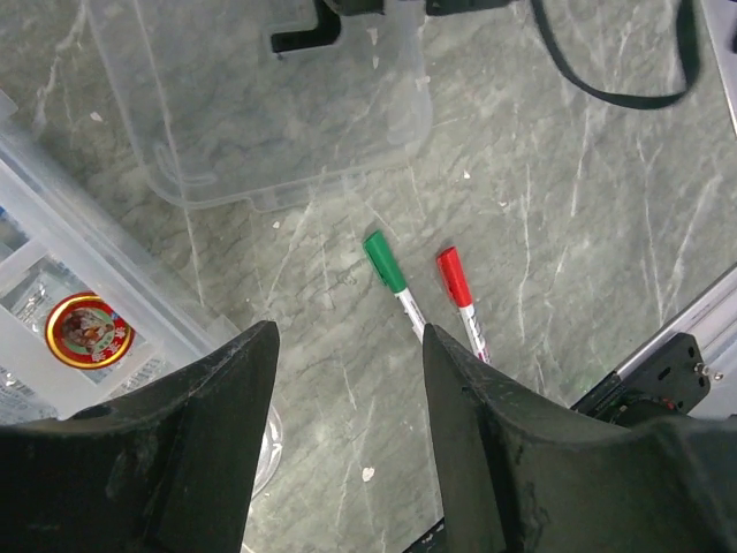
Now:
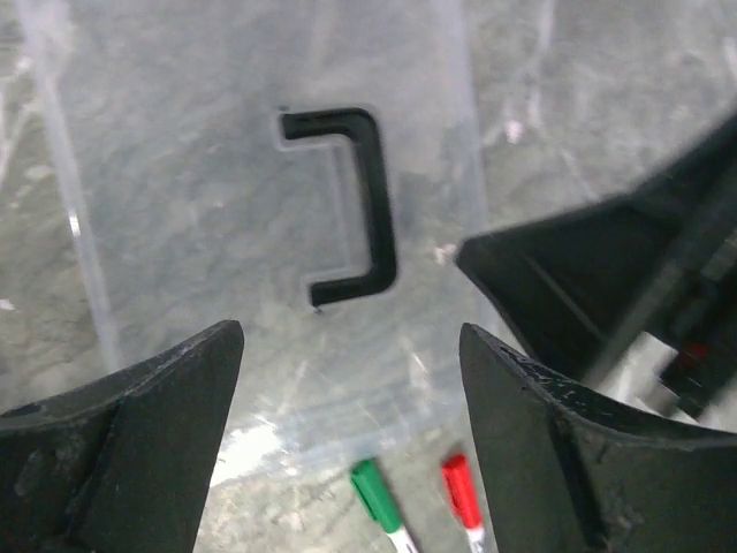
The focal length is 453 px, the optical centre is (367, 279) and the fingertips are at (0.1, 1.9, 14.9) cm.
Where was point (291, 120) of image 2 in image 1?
out of view
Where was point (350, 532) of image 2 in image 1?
[370, 312]
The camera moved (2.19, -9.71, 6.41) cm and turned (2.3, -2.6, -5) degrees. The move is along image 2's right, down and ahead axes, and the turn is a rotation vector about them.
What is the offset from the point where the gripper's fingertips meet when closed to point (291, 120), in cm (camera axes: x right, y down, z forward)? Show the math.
In image 1: out of view, so can't triangulate
Depth: about 18.2 cm
Right of the camera = (x - centre x) * depth / focal length = (291 - 367) * 18.2 / 453 = -3.1 cm
Down from the camera = (y - centre y) * depth / focal length = (120 - 279) * 18.2 / 453 = -6.4 cm
Offset = (right, down, depth) - fingertips = (-3.1, -6.4, 18.2) - (0.1, 1.9, 14.9) = (-3.2, -8.3, 3.3) cm
Is that point where the fingertips would close? no
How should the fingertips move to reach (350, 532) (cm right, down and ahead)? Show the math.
In image 1: (370, 312)
Lens distortion: small
With the camera's turn undone = (370, 312) rotated by (-2.3, 2.6, 5) degrees = (387, 331)
Disparity in y = 331 - 532 = -201 px
Pixels from centre = 331 - 279 = 52 px
Depth = (focal length * move down - pixels from centre * move ahead) / disparity = (453 * (-9.71) - 52 * 6.41) / (-201) = (-4398.63 - 333.32) / (-201) = -4731.95 / (-201) = 23.5 cm
Right of the camera: about -0.9 cm
Down from the camera: about 13.3 cm
Offset = (right, down, depth) - fingertips = (-0.9, 13.3, 23.5) - (0.1, 1.9, 14.9) = (-1.0, 11.4, 8.6) cm
Is that point where the fingertips would close? no
